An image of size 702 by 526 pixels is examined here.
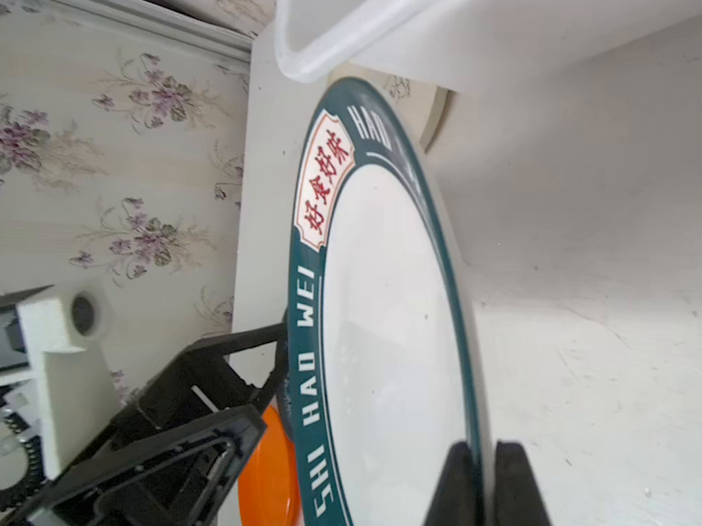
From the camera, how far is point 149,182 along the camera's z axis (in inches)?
32.59

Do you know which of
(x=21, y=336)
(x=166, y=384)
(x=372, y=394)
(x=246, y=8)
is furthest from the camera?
(x=246, y=8)

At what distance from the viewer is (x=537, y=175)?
28.0cm

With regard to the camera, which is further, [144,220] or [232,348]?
[144,220]

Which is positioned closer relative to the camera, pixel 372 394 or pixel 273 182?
pixel 372 394

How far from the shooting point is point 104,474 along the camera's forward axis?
0.250 metres

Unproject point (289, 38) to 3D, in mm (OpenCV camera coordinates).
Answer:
(-33, -123, 278)

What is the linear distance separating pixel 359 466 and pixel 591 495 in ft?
0.486

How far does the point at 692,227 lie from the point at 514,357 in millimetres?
139

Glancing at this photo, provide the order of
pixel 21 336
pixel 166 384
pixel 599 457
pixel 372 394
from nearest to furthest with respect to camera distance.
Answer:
pixel 372 394 → pixel 599 457 → pixel 21 336 → pixel 166 384

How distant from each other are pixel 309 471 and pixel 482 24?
0.663 feet

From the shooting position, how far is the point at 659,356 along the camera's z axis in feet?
0.698

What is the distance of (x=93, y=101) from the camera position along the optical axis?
0.796 meters

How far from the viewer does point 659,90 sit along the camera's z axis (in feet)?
0.686

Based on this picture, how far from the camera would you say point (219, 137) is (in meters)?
0.874

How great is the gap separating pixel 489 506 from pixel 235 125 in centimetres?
87.9

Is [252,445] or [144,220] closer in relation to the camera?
[252,445]

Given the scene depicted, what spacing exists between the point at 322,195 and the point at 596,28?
145 millimetres

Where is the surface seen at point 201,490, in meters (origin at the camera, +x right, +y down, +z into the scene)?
(-0.066, 0.100, 0.268)

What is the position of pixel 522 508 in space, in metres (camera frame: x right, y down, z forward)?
(0.026, 0.035, 0.071)

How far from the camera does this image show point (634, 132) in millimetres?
222

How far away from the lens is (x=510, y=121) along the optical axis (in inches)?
12.05

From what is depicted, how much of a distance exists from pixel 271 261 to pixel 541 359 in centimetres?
46.2
